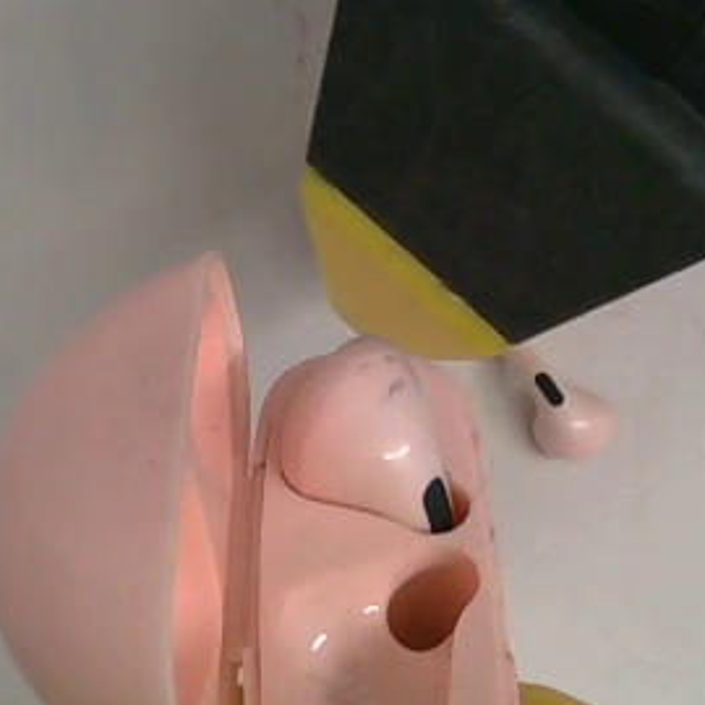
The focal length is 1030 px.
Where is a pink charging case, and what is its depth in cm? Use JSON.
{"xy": [163, 570], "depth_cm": 6.3}
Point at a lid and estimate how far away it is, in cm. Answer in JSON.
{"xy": [121, 455], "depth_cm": 6.9}
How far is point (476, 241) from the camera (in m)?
0.128
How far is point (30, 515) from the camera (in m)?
0.067
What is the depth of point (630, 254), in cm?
12.0
